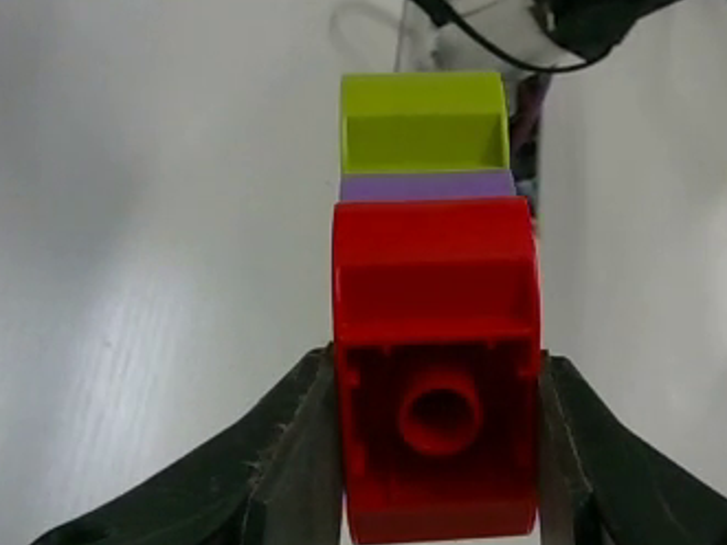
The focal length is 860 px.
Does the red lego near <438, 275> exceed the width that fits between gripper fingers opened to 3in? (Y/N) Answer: N
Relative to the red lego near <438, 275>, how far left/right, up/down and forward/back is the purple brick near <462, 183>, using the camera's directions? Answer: right 0in, then up 1in, then forward 1in
